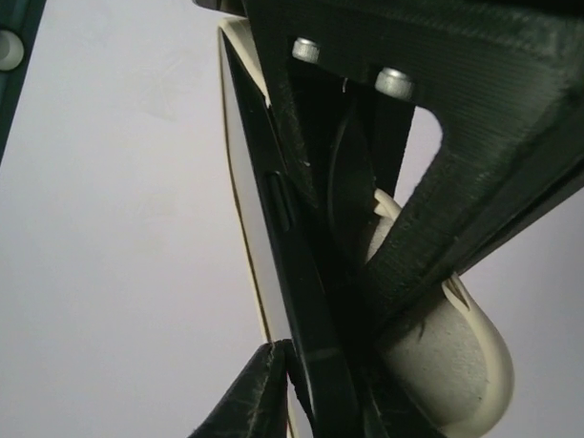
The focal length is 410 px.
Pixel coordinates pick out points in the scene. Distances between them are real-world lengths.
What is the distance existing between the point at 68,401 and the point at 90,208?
283 mm

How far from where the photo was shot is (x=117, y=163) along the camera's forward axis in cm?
54.5

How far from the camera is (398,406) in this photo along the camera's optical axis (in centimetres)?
6.2

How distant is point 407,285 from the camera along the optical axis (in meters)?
0.073

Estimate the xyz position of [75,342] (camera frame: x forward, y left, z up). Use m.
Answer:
(0.589, 0.302, -0.172)

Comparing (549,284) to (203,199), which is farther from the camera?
(203,199)

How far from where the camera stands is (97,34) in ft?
1.780

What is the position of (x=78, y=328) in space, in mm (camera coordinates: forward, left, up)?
(585, 297, -153)

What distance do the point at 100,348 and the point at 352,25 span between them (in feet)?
2.027

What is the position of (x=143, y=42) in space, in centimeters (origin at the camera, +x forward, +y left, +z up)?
(52.1, 18.6, 22.1)

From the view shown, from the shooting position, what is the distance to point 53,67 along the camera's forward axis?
1.873 feet

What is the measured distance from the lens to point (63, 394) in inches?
23.79

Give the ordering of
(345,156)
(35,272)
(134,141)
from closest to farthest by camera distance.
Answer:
1. (345,156)
2. (134,141)
3. (35,272)

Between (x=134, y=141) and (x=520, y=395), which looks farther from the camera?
(x=134, y=141)

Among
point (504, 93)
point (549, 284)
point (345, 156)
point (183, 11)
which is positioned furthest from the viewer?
point (183, 11)

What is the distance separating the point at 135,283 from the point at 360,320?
513 mm

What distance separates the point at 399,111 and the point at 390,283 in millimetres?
43

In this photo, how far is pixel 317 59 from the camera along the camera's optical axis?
71 mm

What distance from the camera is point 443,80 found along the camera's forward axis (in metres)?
0.051

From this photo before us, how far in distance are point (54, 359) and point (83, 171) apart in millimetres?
275

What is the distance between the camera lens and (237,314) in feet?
1.654

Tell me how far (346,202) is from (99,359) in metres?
0.594

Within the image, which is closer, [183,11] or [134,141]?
[183,11]
